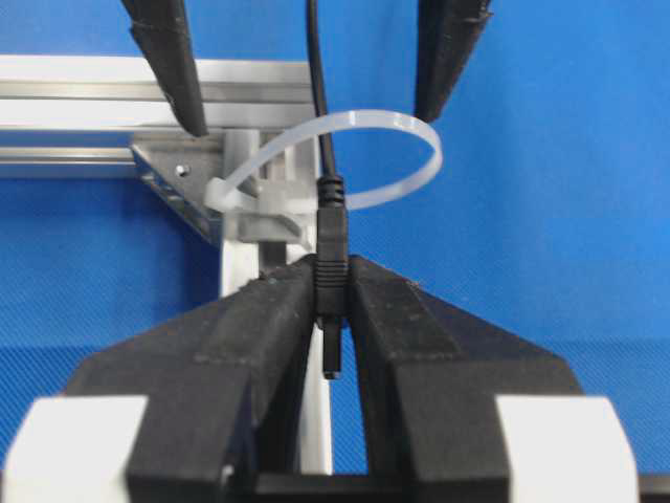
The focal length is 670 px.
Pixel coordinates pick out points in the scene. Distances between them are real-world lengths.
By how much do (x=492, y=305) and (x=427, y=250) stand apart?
0.028 metres

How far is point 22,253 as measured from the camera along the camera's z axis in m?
0.213

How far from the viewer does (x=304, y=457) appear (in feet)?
0.538

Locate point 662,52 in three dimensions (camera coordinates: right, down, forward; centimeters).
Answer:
(14.6, -8.3, 28.4)

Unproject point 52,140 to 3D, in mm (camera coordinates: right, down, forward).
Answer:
(-87, -34, 215)

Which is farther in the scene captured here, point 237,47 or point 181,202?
point 237,47

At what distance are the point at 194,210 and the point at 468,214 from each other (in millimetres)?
96

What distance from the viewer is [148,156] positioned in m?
0.209

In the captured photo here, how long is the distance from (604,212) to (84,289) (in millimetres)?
183

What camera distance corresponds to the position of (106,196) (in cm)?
22.7

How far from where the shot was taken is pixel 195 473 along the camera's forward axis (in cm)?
6.0

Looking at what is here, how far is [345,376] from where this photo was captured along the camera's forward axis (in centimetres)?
20.4

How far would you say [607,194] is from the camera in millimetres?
246

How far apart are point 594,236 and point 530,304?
0.039 meters

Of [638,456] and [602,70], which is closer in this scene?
[638,456]

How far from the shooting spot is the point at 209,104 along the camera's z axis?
216 millimetres

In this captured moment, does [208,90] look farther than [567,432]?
Yes
